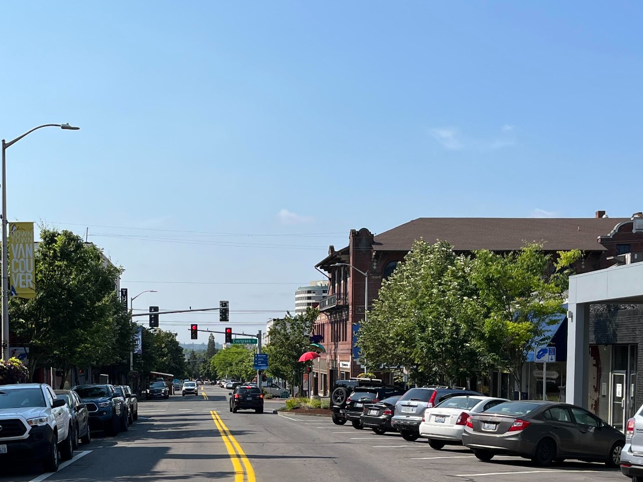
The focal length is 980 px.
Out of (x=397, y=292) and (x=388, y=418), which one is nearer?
(x=388, y=418)

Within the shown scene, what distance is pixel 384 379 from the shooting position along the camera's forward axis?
69.6 meters

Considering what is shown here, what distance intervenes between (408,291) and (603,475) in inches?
967

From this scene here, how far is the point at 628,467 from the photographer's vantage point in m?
14.5

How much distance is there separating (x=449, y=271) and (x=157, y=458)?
62.8 feet

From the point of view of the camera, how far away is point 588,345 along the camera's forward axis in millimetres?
32653

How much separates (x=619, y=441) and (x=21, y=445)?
1252 cm

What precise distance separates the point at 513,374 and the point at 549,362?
1.39m

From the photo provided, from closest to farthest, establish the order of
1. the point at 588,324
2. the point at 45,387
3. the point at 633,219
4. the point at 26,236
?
1. the point at 45,387
2. the point at 588,324
3. the point at 26,236
4. the point at 633,219

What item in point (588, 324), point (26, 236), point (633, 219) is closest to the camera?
point (588, 324)

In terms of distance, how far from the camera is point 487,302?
3333 centimetres

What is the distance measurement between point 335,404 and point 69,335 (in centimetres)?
1132

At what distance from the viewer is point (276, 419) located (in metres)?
44.2

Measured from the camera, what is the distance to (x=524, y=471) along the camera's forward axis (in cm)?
1950

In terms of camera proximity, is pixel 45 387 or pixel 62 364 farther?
pixel 62 364

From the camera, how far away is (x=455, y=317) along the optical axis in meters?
34.7

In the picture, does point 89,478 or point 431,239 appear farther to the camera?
point 431,239

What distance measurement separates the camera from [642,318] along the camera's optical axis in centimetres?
2880

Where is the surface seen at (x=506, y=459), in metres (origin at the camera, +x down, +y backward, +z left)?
(4.96, -22.41, -4.18)

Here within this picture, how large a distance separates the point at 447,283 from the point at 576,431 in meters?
17.4

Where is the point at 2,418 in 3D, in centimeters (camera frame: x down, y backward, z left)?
(335, -1800, 601)

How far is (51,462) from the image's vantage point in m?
18.5

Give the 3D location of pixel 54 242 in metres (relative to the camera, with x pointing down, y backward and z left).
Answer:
(0.05, -40.58, 11.27)
